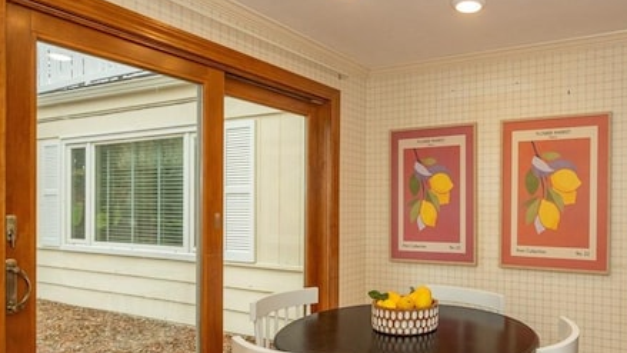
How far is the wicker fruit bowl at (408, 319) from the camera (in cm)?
213.9
